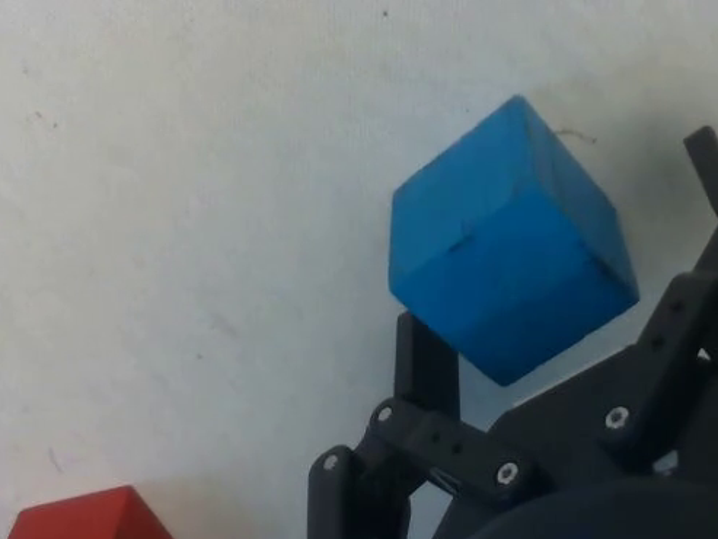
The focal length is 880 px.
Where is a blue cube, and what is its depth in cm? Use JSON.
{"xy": [511, 239], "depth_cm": 22.6}
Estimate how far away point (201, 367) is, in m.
0.32
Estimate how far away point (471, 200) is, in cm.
23.3
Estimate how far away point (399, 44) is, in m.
0.24
